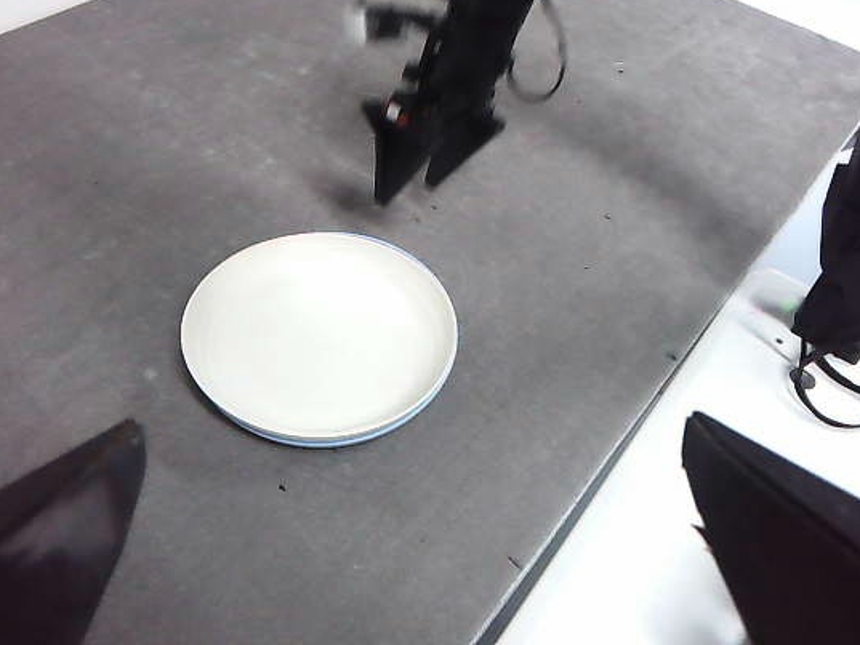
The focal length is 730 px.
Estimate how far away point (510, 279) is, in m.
0.628
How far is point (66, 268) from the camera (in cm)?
60.0
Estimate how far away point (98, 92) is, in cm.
76.2
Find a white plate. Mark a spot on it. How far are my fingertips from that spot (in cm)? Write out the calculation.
Where the fingertips would meet: pixel (423, 436), depth ~ 12.3 cm
White plate: pixel (317, 335), depth ~ 57.1 cm
Ahead = object depth - fingertip depth = 57.1 - 12.3 = 44.8 cm
Right of the fingertips ~ -7.9 cm
Down from the fingertips ~ 2.8 cm
Total distance = sqrt(ahead**2 + right**2 + down**2) = sqrt(44.8**2 + (-7.9)**2 + 2.8**2) = 45.6 cm
